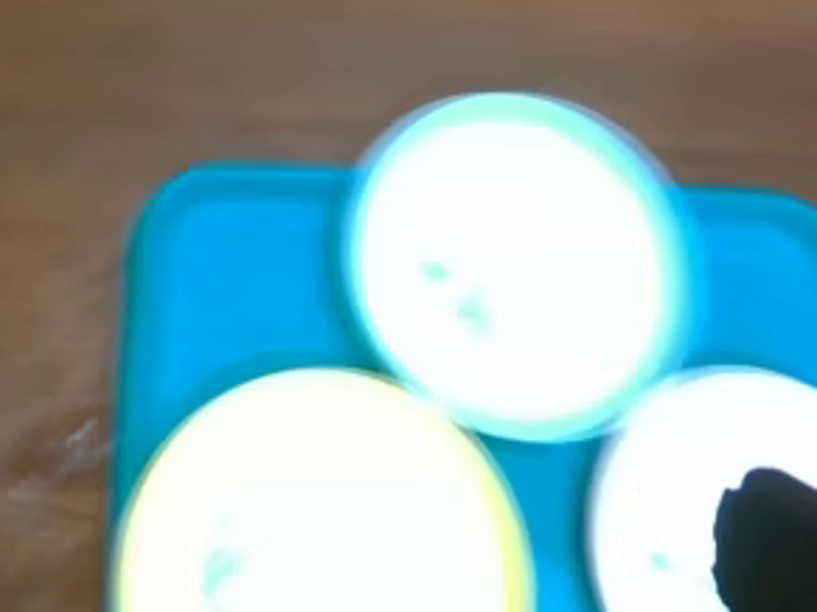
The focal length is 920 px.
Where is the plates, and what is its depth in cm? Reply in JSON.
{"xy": [517, 265], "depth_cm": 50.1}
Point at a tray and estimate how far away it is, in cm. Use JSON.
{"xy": [226, 270], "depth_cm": 48.5}
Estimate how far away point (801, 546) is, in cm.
8.1
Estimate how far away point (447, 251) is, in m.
0.496
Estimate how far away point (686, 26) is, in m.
0.598
